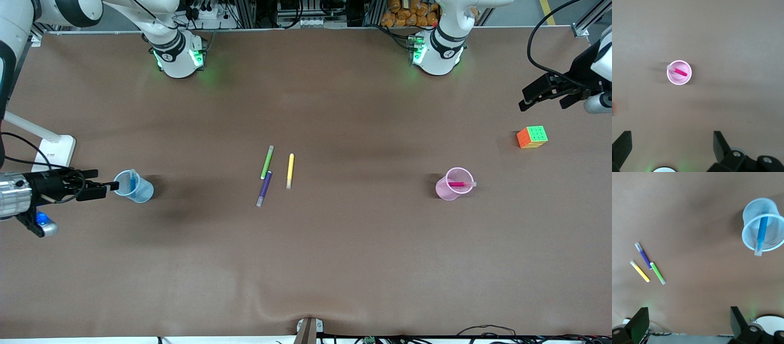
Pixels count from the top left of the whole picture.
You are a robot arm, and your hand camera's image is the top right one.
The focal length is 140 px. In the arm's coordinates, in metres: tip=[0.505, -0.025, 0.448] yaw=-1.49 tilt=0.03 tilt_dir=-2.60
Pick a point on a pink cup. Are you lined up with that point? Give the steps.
Pink cup: pixel (689, 77)
Where the gripper would land: (677, 89)
Error right in the picture ≈ 0.047 m
Error up in the picture ≈ 0.056 m
Picture right, in the arm's axes = (cos(yaw), sin(yaw)) = (cos(-1.49), sin(-1.49)) = (0.081, -0.997)
Picture up, in the arm's axes = (-sin(yaw), cos(yaw)) = (0.997, 0.081)
Move = error right * picture right + error up * picture up = 0.047 * (0.081, -0.997) + 0.056 * (0.997, 0.081) = (0.060, -0.042) m
New position = tip + move = (0.505, -0.025) + (0.060, -0.042) = (0.565, -0.067) m
Distance to move = sqrt(0.060^2 + (-0.042)^2) = 0.073 m
Lined up (within 0.02 m)? 0.073 >= 0.02, so no
